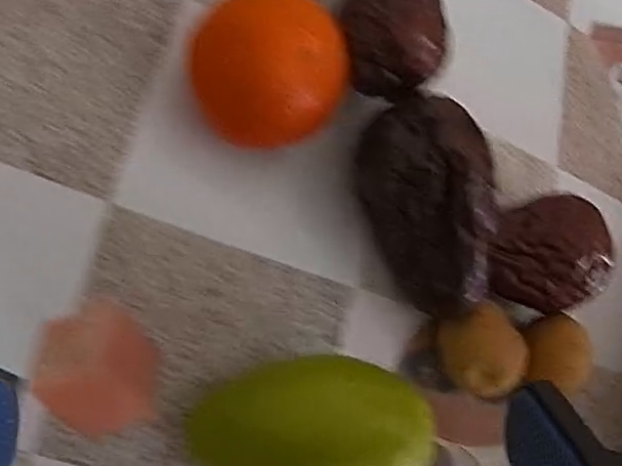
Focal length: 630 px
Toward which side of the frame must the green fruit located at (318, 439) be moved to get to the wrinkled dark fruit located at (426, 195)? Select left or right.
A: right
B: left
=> A: right
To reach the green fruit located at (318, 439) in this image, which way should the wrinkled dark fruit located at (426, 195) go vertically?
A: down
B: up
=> A: down
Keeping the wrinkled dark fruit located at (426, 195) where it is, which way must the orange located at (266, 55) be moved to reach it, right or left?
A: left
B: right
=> B: right
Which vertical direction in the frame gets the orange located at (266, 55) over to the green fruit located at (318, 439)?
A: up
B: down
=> B: down
